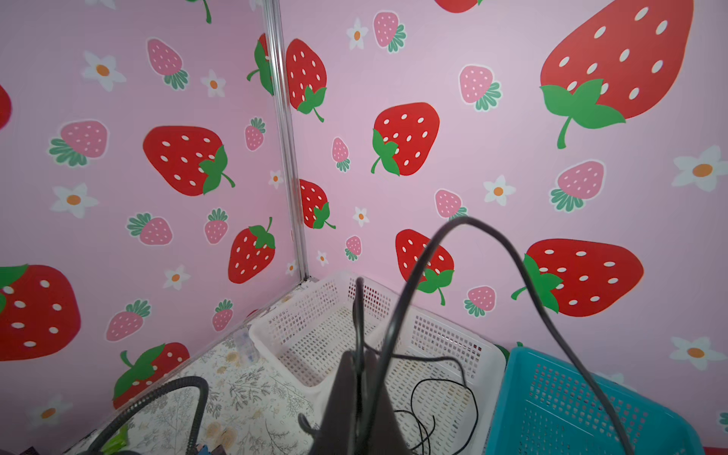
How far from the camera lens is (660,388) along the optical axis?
48.9 centimetres

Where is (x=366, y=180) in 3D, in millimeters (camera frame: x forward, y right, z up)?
(750, 21, 112)

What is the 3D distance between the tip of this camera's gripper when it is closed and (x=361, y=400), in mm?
18

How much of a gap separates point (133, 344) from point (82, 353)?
88mm

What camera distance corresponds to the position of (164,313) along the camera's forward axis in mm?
662

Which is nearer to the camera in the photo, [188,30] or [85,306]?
[85,306]

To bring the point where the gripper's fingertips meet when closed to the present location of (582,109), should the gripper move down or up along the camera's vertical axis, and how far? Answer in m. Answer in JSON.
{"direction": "up", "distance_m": 0.232}

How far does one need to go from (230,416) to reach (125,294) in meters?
0.35

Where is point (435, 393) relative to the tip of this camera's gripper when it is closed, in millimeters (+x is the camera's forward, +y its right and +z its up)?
(482, 173, -314)

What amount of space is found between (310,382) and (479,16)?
0.82m

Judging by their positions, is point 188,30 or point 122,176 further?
point 188,30

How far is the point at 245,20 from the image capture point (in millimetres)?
696

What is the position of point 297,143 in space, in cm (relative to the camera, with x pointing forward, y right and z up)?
(86.5, -21.1, 24.6)

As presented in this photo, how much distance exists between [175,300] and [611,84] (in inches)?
40.23

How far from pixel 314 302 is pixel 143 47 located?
27.58 inches

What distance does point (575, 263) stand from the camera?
51.3cm

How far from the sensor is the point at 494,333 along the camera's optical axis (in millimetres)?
655

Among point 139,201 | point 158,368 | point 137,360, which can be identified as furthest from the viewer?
point 158,368

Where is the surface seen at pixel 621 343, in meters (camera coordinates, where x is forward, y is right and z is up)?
(0.506, 0.521, -0.228)

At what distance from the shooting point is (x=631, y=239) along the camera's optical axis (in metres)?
0.45

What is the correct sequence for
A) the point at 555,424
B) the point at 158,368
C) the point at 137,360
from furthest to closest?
the point at 158,368, the point at 137,360, the point at 555,424

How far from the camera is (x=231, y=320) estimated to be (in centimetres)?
82.6

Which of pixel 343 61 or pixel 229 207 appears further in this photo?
pixel 229 207

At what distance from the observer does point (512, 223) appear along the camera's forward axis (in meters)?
0.56

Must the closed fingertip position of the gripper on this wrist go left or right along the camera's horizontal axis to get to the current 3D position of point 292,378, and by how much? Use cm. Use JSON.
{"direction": "left", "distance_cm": 13.5}

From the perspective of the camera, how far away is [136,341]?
62.2cm

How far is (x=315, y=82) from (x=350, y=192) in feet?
1.05
